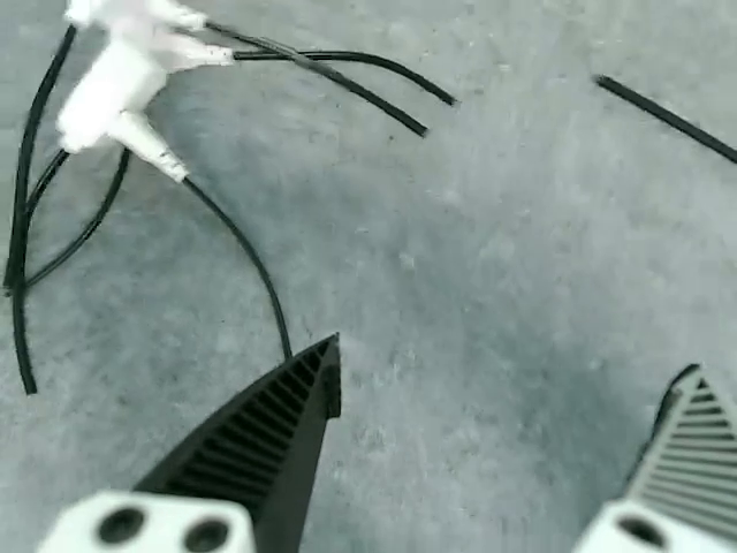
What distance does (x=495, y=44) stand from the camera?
274 millimetres

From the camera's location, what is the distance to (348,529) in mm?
225

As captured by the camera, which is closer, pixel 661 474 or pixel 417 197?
pixel 661 474

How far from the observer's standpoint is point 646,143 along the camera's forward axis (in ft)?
0.84

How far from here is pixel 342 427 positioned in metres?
0.23

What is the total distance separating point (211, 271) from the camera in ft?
0.84

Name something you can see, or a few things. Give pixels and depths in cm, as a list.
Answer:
- table [496, 230]: 25.1 cm

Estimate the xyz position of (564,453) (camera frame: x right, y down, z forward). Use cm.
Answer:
(8.6, 7.6, 22.8)

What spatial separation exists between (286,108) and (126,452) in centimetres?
18.5

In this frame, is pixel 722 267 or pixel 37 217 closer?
pixel 722 267

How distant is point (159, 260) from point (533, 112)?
202 millimetres

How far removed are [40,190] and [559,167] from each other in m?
0.26

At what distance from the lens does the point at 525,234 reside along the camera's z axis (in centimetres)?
25.0

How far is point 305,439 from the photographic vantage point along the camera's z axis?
0.346 feet

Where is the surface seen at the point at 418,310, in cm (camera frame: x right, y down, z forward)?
(2.4, 1.5, 24.5)

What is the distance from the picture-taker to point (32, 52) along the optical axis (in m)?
0.29

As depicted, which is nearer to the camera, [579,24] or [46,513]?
[46,513]

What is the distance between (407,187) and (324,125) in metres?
0.06
